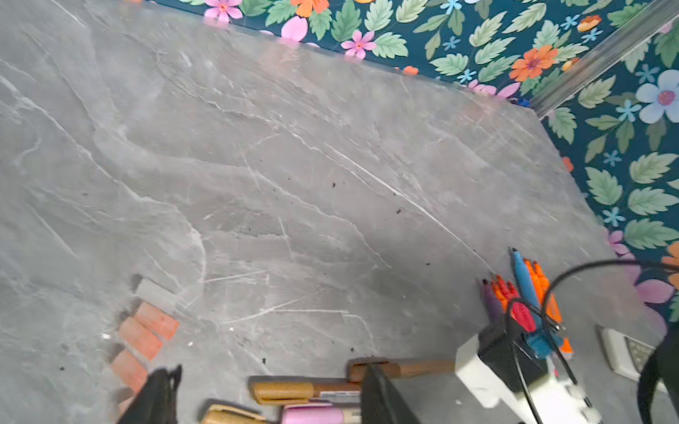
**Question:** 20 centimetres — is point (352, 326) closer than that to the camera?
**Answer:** no

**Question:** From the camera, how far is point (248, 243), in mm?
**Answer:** 424

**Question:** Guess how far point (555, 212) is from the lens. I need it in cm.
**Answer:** 76.5

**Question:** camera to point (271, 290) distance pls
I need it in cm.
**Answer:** 41.6

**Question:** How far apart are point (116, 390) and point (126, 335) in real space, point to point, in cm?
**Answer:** 3.7

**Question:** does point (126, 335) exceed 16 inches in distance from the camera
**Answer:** no

